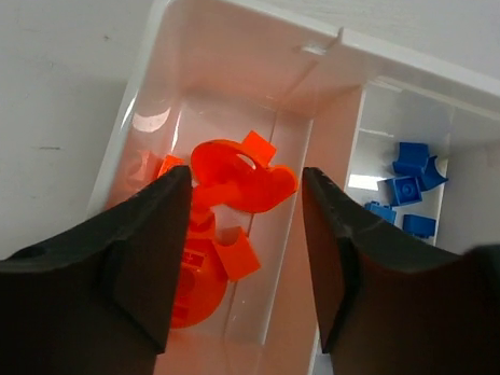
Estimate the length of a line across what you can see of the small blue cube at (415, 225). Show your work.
Actual span ≈ 1.8 cm
Edges: (403, 222), (434, 230)
Span in the image = sqrt((434 - 403)^2 + (230 - 222)^2) = 32 px
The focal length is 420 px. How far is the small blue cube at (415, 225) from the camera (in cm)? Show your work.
Distance = focal length * actual span / span in the image = 420 * 1.8 / 32 = 23.6 cm
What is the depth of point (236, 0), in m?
0.147
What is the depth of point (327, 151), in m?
0.199
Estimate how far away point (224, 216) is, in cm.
21.8
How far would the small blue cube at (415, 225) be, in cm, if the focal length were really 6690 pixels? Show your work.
Distance = focal length * actual span / span in the image = 6690 * 1.8 / 32 = 376.3 cm
